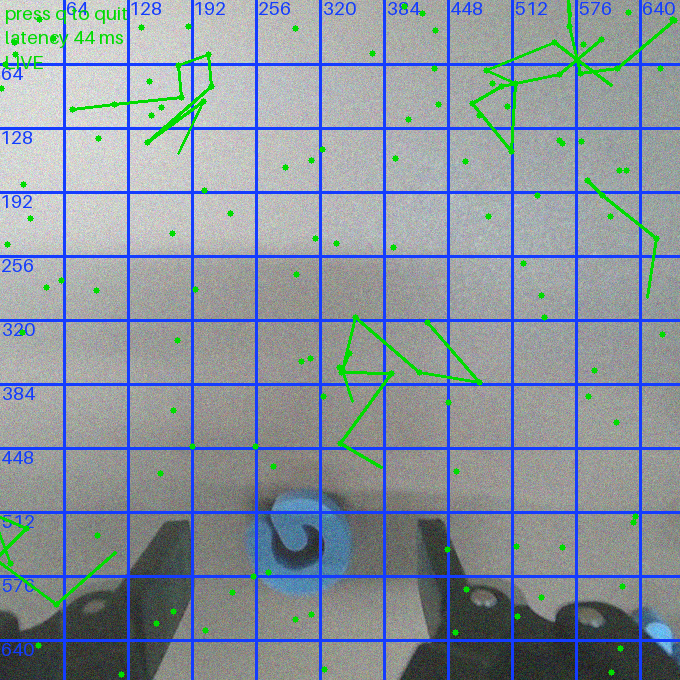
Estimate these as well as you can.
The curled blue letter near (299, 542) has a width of 3 cm.
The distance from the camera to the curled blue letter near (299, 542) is 16 cm.
